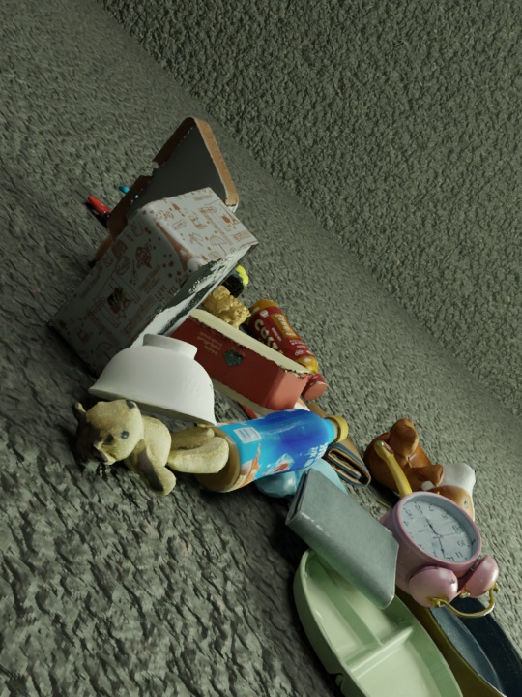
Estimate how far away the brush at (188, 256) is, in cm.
115.2
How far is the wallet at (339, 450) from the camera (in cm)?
122.0
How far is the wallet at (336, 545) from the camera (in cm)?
90.2
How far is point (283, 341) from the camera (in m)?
1.300
